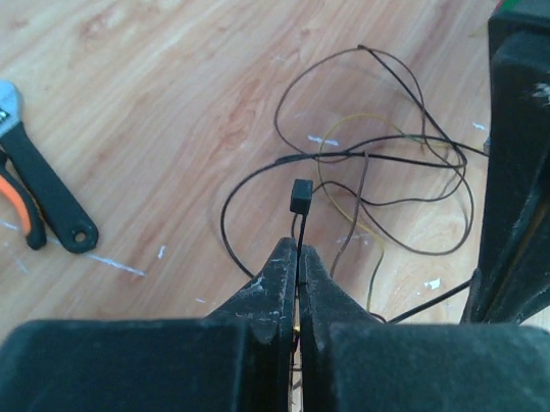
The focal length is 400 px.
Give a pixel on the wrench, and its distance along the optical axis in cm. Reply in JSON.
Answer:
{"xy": [38, 172], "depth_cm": 30.9}

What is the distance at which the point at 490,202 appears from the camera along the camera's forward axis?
0.134m

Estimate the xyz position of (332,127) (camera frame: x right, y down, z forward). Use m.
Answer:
(0.049, -0.067, 0.341)

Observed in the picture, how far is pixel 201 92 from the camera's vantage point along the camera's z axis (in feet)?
1.179

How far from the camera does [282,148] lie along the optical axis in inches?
13.03

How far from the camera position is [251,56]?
0.380m

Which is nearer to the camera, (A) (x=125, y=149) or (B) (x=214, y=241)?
(B) (x=214, y=241)

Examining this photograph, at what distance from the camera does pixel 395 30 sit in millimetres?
401

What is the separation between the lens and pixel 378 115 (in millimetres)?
348

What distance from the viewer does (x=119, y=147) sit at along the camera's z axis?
331 millimetres

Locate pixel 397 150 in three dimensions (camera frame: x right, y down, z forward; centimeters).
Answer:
(10.3, -4.7, 33.0)

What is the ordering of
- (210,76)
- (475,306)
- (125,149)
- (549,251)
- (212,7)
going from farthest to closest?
(212,7), (210,76), (125,149), (475,306), (549,251)

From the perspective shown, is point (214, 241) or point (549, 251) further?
point (214, 241)

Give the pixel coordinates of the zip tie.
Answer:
(300, 198)

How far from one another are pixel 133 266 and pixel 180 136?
0.115 m

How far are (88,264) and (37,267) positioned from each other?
3.4cm

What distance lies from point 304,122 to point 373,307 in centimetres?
16.5

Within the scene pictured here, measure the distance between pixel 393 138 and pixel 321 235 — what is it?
4.40 inches

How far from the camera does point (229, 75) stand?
14.50 inches
